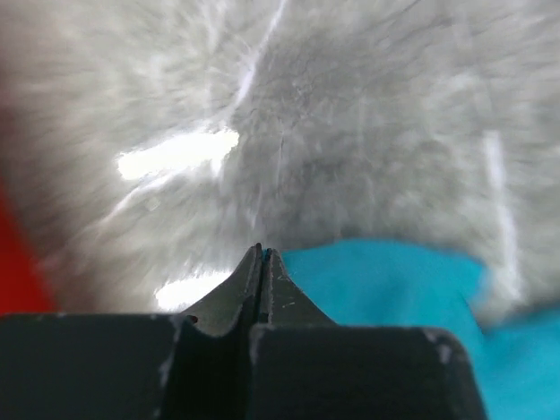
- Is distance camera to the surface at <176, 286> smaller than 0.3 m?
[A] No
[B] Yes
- [B]
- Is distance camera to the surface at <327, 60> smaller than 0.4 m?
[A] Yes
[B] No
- [A]
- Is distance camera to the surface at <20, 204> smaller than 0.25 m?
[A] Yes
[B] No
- [A]
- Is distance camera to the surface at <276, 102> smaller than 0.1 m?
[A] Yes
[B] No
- [B]
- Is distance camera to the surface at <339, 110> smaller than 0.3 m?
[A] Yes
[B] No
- [A]
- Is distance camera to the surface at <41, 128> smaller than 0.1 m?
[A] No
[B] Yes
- [A]
